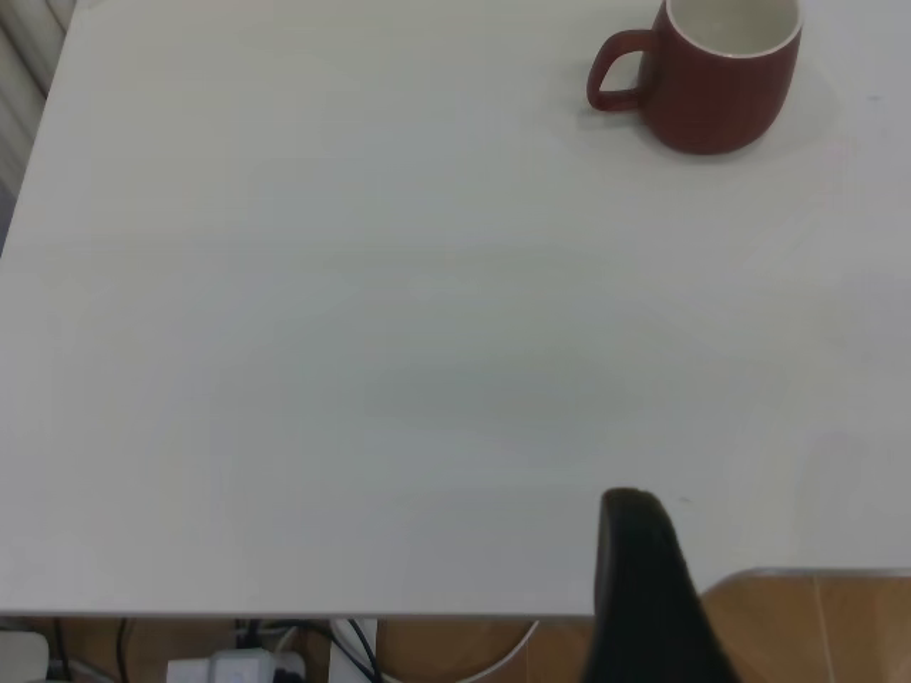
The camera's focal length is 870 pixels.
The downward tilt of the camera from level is 64 deg.
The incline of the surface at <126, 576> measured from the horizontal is 0 deg.
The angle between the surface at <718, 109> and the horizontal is 88 deg.
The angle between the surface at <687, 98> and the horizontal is 87 deg.
